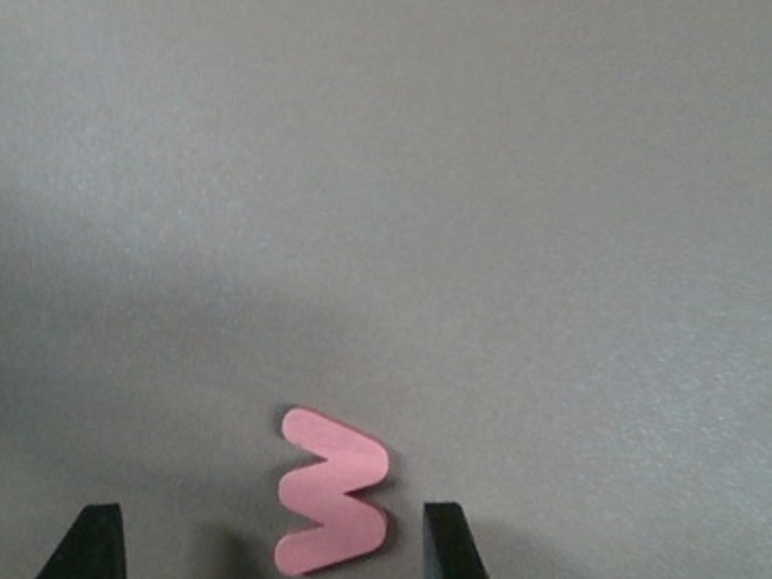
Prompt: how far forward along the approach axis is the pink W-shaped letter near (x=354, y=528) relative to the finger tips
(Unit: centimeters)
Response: 1.4cm.

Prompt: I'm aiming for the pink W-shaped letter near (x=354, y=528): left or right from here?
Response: That's right.

